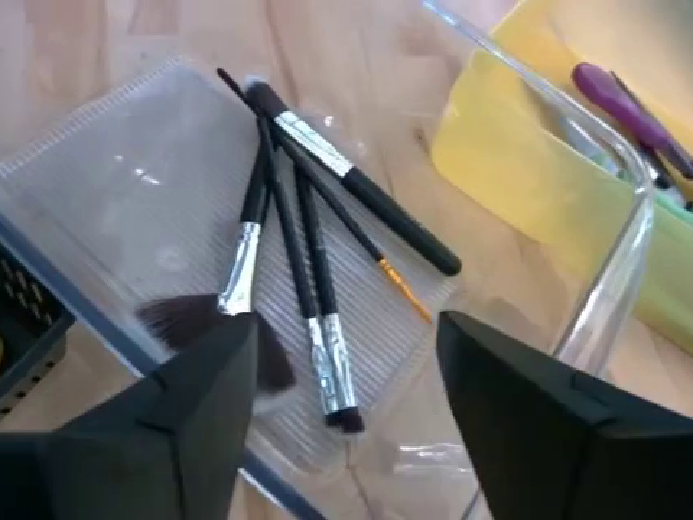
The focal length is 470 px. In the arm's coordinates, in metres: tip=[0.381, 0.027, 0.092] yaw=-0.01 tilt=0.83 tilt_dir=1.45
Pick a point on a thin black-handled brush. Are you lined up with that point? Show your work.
Thin black-handled brush: at (347, 418)
Going straight down, the gripper lands at: (310, 410)
Gap right in the image: about 0.016 m
Gap up in the image: about -0.003 m
Image right, in the arm's axes = (cos(yaw), sin(yaw)) = (cos(-0.01), sin(-0.01)) = (1.000, -0.010)
Image up, in the arm's axes = (-sin(yaw), cos(yaw)) = (0.010, 1.000)
Move = gap right * image right + gap up * image up = 0.016 * (1.000, -0.010) + (-0.003) * (0.010, 1.000) = (0.016, -0.003) m
New position = tip + move = (0.381, 0.027) + (0.016, -0.003) = (0.397, 0.024) m
Length of the move = sqrt(0.016^2 + (-0.003)^2) = 0.016 m
Lined up (within 0.02 m)? 0.016 < 0.02, so yes
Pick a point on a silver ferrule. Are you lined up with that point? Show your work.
Silver ferrule: at (334, 337)
Going straight down, the gripper lands at: (310, 410)
Gap right in the image: about 0.011 m
Gap up in the image: about 0.032 m
Image right, in the arm's axes = (cos(yaw), sin(yaw)) = (cos(-0.01), sin(-0.01)) = (1.000, -0.010)
Image up, in the arm's axes = (-sin(yaw), cos(yaw)) = (0.010, 1.000)
Move = gap right * image right + gap up * image up = 0.011 * (1.000, -0.010) + 0.032 * (0.010, 1.000) = (0.011, 0.032) m
New position = tip + move = (0.381, 0.027) + (0.011, 0.032) = (0.392, 0.059) m
Length of the move = sqrt(0.011^2 + 0.032^2) = 0.034 m
Lined up (within 0.02 m)? 0.034 >= 0.02, so no
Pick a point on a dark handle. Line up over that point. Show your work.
Dark handle: at (360, 185)
Going straight down, the gripper lands at: (310, 410)
Gap right in the image: about 0.024 m
Gap up in the image: about 0.112 m
Image right, in the arm's axes = (cos(yaw), sin(yaw)) = (cos(-0.01), sin(-0.01)) = (1.000, -0.010)
Image up, in the arm's axes = (-sin(yaw), cos(yaw)) = (0.010, 1.000)
Move = gap right * image right + gap up * image up = 0.024 * (1.000, -0.010) + 0.112 * (0.010, 1.000) = (0.025, 0.112) m
New position = tip + move = (0.381, 0.027) + (0.025, 0.112) = (0.406, 0.139) m
Length of the move = sqrt(0.025^2 + 0.112^2) = 0.115 m
Already lined up (within 0.02 m)? 0.115 >= 0.02, so no
